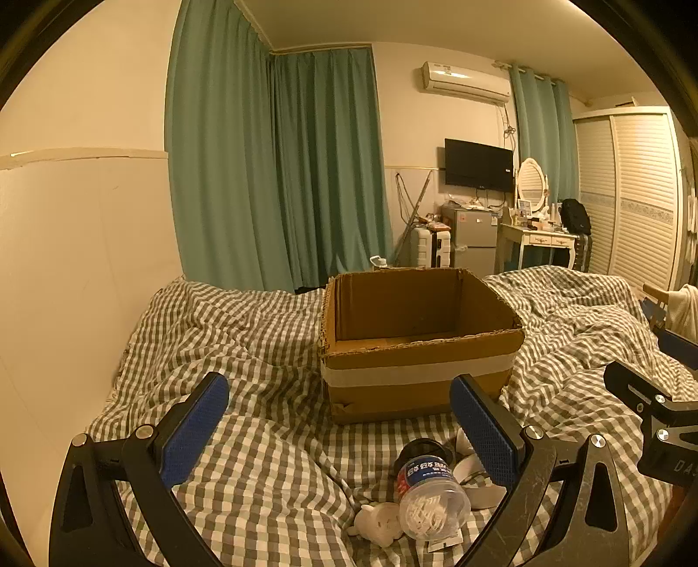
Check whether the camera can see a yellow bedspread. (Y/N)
N.
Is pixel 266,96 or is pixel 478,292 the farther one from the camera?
Pixel 266,96 is the farther one.
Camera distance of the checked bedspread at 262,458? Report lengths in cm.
I'd estimate 25.3 cm.
